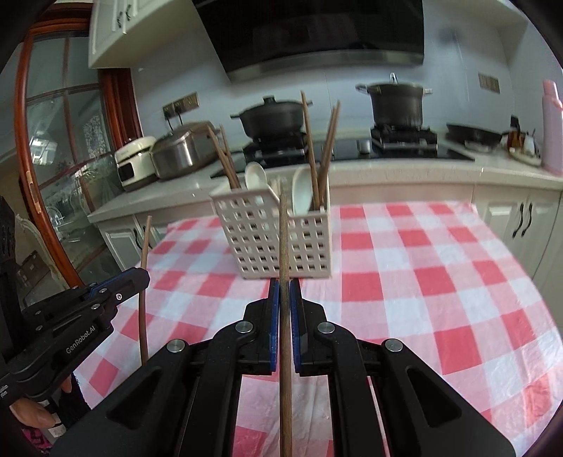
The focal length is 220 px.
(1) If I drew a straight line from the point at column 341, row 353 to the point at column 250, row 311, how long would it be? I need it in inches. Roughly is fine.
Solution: 2 inches
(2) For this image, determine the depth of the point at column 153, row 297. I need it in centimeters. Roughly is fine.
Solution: 33 centimeters
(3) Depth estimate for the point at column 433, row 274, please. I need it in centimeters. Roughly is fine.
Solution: 26 centimeters
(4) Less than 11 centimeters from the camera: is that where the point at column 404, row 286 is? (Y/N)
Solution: N
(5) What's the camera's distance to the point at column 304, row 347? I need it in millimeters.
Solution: 72 millimeters
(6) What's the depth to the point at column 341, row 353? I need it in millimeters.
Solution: 64 millimeters
